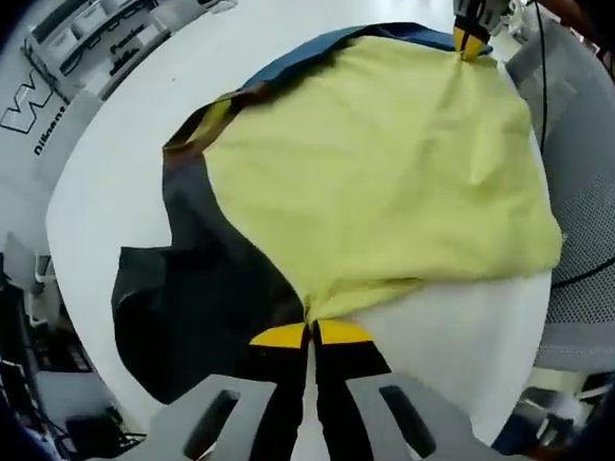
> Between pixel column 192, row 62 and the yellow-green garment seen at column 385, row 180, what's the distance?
Roughly 18.1 inches.
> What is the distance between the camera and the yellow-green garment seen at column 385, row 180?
The depth is 5.8 inches.
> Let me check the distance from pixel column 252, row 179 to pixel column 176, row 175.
I get 3.5 inches.
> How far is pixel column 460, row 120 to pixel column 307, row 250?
That's roughly 7.2 inches.
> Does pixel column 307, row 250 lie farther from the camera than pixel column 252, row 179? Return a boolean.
False
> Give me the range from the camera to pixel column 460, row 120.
Estimated at 6.0 inches.
